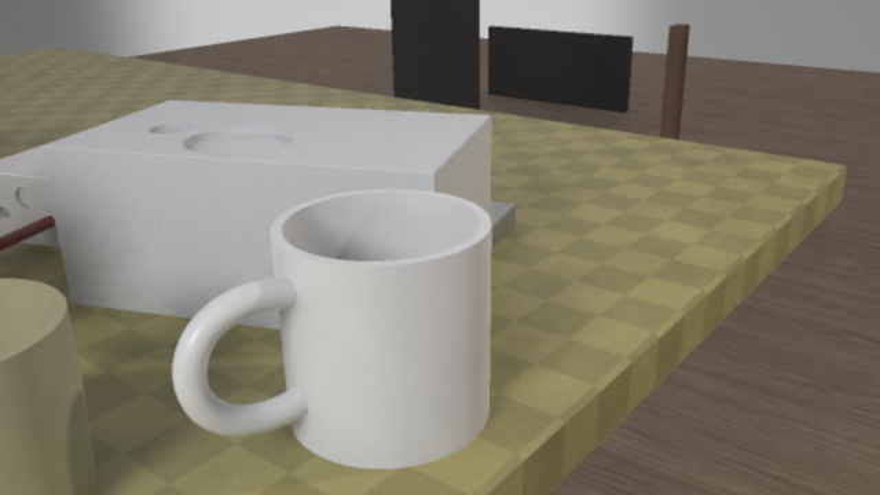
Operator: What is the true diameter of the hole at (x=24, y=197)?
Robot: 0.013 metres.
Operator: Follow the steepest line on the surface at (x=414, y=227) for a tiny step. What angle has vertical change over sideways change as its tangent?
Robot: 90 deg.
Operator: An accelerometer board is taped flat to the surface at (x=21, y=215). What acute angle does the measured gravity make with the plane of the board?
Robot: 1 deg.
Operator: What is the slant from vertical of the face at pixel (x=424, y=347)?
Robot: 0 deg.
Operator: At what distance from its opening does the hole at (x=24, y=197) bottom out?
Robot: 0.003 metres.
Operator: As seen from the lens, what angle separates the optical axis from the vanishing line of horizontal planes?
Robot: 22 deg.
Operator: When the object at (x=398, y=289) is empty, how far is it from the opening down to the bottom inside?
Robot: 0.065 metres.
